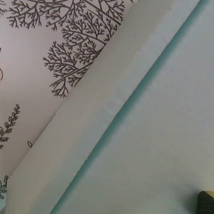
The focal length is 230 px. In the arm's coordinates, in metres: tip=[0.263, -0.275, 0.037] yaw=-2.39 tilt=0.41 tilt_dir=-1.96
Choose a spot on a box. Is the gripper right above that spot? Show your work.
Box: pixel (154, 142)
Spot straight below the gripper: (89, 203)
Error right in the image ≈ 0.018 m
Error up in the image ≈ 0.028 m
Image right, in the arm's axes = (cos(yaw), sin(yaw)) = (cos(-2.39), sin(-2.39)) = (-0.731, -0.683)
Image up, in the arm's axes = (-sin(yaw), cos(yaw)) = (0.683, -0.731)
Move = error right * image right + error up * image up = 0.018 * (-0.731, -0.683) + 0.028 * (0.683, -0.731) = (0.006, -0.033) m
Goal = tip + move = (0.263, -0.275) + (0.006, -0.033) = (0.269, -0.308) m
Distance to move = sqrt(0.006^2 + (-0.033)^2) = 0.034 m
Lined up (within 0.02 m)? 0.034 >= 0.02, so no
